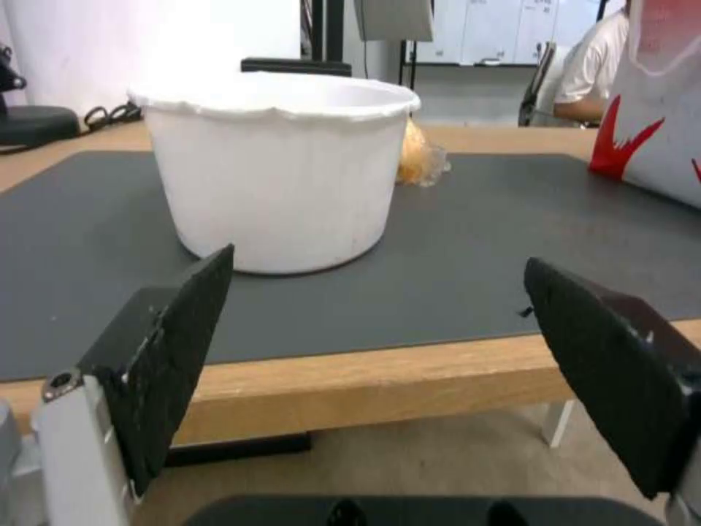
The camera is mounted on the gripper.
| the spot at pixel <46, 161> to the spot at pixel <400, 226> depth separation | 12.0 centimeters |
| the spot at pixel <534, 60> to the spot at pixel <262, 99> depth separation | 245.7 centimeters |
| the spot at pixel <106, 25> to the spot at pixel <345, 178> depth separation | 42.0 centimeters |
| the spot at pixel <262, 99> → the spot at pixel <46, 161> length | 33.0 centimeters |
| the spot at pixel <589, 291> depth from viewpoint | 9.4 centimeters |
| measured distance the spot at pixel <400, 226> to the spot at pixel <534, 60> | 312.4 centimeters |
